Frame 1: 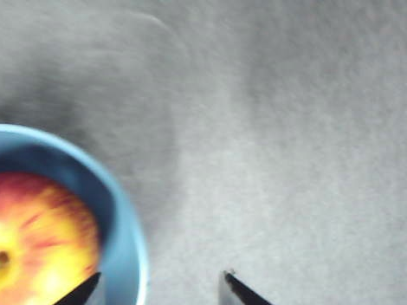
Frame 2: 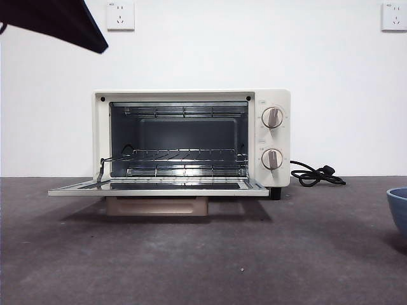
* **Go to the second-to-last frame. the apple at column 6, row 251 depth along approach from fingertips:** 1.3 inches
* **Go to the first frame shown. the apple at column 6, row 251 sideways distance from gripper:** 2.6 inches to the left
